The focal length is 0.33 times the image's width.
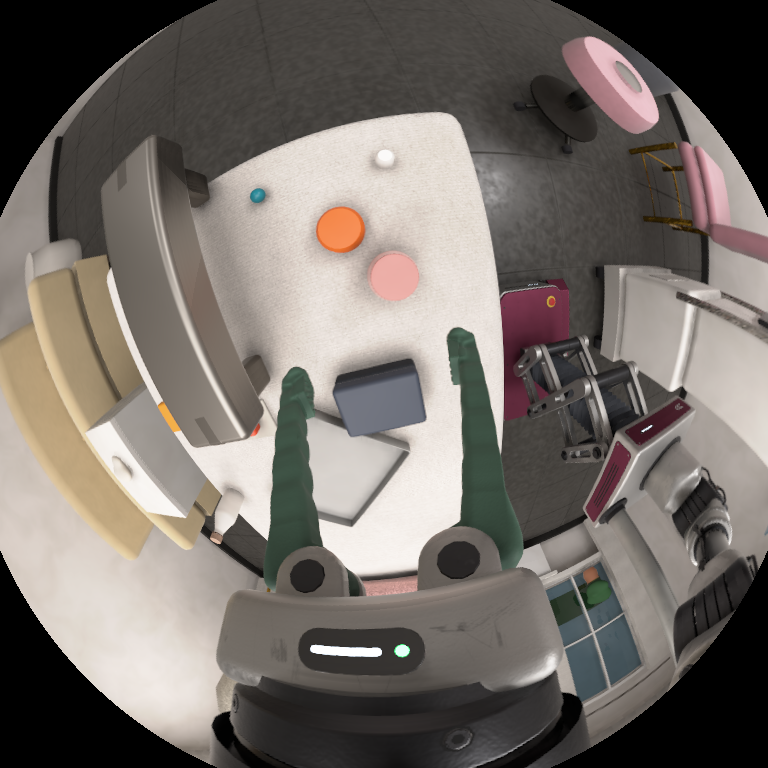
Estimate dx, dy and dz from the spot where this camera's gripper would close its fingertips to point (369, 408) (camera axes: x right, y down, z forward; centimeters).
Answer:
(-1.9, 5.5, 23.1)

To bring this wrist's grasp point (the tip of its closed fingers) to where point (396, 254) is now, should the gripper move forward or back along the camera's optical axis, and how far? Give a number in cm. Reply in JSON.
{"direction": "forward", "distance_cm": 10.2}

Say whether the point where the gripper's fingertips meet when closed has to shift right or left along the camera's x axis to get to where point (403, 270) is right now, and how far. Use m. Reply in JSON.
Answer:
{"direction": "right", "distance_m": 0.028}

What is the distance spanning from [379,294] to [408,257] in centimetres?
6.6

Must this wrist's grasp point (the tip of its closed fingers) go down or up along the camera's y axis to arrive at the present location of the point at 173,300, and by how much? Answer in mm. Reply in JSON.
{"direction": "up", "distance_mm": 72}

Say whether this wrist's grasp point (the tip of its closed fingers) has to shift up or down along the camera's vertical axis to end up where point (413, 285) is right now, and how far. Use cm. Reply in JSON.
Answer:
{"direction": "up", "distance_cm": 10.6}

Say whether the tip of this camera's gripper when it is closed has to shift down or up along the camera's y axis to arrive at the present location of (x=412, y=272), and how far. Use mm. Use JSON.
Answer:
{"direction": "up", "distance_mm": 120}

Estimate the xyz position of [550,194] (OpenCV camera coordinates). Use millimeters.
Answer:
(844, -961, 822)

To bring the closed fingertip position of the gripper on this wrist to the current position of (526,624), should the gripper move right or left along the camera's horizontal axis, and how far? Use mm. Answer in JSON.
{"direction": "right", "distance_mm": 24}

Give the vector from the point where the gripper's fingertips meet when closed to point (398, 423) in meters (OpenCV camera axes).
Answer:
(0.029, 0.082, 0.247)

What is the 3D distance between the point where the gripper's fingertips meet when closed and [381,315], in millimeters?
245

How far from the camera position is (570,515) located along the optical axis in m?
2.264

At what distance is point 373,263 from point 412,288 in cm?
6.2

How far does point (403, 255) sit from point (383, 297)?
0.191 ft

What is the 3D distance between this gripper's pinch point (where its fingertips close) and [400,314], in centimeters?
24.8

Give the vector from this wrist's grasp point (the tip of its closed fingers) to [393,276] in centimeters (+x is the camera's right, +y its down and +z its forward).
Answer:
(1.6, -11.5, 11.4)

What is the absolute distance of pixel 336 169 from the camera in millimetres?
282

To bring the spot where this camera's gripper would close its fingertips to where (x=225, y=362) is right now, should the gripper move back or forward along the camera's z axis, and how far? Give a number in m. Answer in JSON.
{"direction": "forward", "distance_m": 0.083}

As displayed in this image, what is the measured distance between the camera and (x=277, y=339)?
0.409m

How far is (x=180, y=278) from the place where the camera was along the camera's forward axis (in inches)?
7.34
